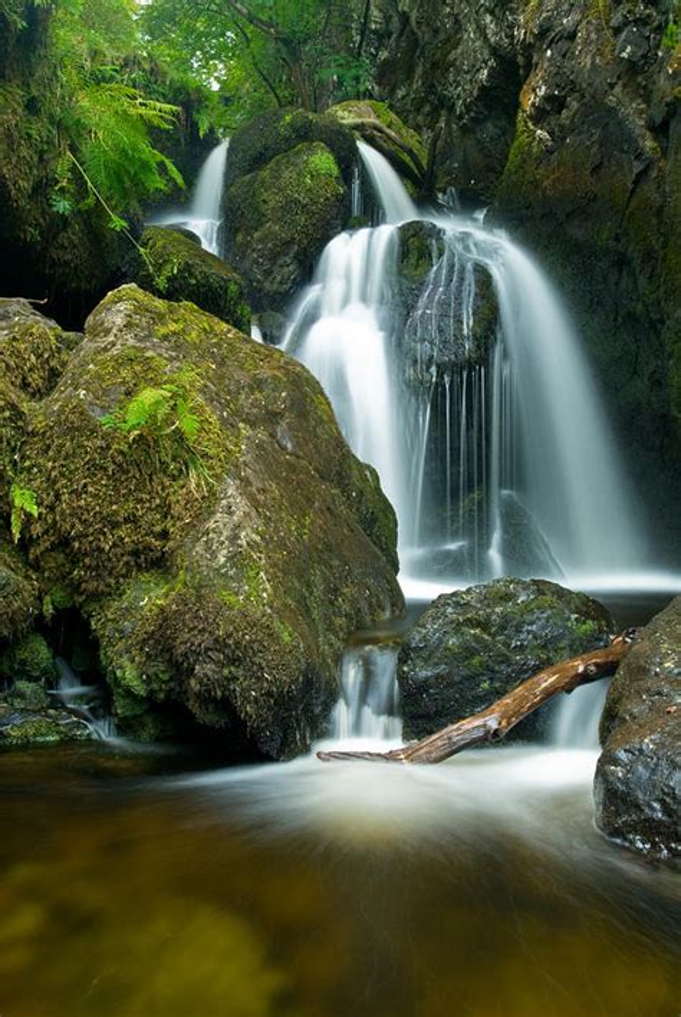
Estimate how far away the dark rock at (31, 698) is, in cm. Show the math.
Opposite edges: (6, 693), (50, 699)
Physical span ≈ 26.5 cm
Apparent span = √((50 − 6)² + (699 − 693)²) = 44 px
Focal length ≈ 750 px
Distance from the camera = focal length × physical span ÷ apparent span = 750 × 26.5 ÷ 44 = 451.7 cm
